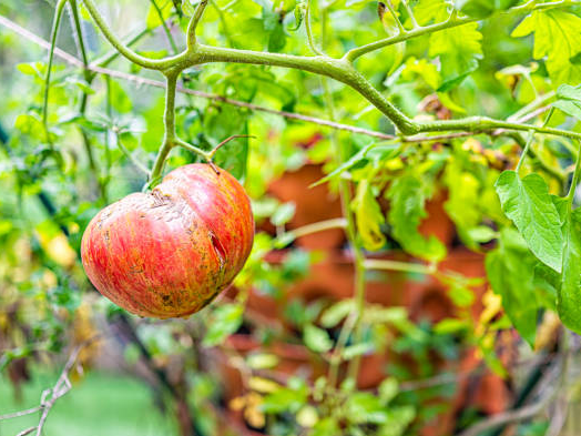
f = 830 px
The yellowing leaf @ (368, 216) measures 18 millimeters across.
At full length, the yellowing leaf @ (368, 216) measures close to 49 millimeters.
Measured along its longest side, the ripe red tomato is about 94 millimeters.
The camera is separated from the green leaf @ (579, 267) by 445 millimeters.
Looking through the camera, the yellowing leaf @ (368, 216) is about 587 millimeters away.
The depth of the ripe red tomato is 437 millimeters.
